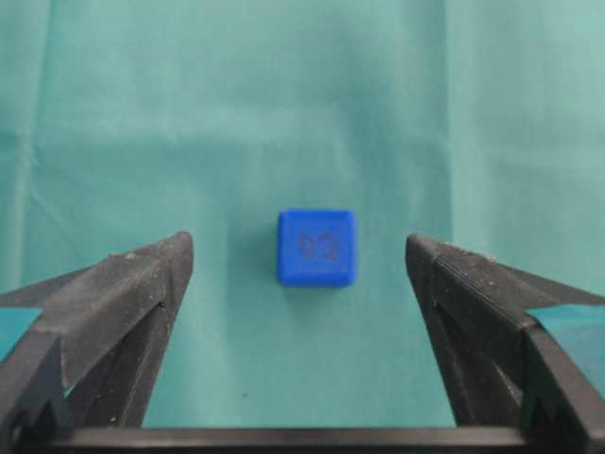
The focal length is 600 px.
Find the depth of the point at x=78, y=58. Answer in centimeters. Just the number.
35.1
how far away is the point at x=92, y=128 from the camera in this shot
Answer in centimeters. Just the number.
34.4
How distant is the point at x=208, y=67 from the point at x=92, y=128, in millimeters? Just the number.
75
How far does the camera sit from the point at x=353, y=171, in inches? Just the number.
13.5
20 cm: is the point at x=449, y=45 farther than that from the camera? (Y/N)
Y
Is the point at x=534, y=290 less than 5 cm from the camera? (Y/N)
N
